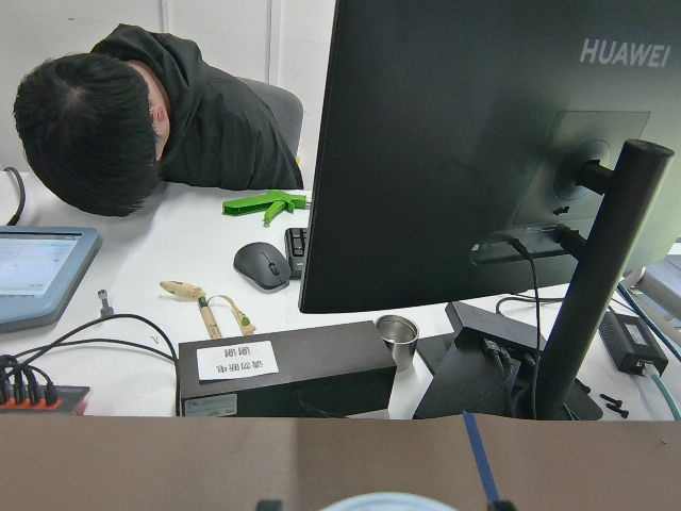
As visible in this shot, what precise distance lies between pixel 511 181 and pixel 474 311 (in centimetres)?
23.9

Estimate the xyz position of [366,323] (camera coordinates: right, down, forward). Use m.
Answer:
(0.030, 0.084, 0.595)

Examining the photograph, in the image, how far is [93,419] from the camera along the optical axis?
39.6 cm

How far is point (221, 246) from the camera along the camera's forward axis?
82.9 centimetres

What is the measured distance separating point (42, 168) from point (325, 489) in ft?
1.990

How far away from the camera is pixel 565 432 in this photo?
1.426ft

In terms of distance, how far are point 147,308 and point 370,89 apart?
18.31 inches

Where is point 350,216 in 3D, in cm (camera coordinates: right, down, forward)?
(0.8, -3.3, 43.3)

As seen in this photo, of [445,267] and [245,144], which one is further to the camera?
[245,144]

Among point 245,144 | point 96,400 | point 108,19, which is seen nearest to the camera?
point 96,400

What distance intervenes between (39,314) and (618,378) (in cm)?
74.7

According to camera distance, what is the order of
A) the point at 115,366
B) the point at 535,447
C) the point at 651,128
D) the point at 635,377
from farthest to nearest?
the point at 635,377
the point at 115,366
the point at 651,128
the point at 535,447

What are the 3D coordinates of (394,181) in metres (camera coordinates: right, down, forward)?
(0.045, -0.062, 0.422)

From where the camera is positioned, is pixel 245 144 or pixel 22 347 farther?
pixel 245 144

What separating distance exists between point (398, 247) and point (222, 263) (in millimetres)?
401

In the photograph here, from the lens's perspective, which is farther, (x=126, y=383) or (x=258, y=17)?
(x=258, y=17)

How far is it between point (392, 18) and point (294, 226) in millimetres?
596

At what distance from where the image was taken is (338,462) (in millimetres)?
388

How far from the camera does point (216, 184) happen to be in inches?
39.52

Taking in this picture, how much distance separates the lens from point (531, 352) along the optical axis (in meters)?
0.627

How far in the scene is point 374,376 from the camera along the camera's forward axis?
0.534 metres

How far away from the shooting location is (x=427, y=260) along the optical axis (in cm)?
49.0

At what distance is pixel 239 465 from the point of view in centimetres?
37.6
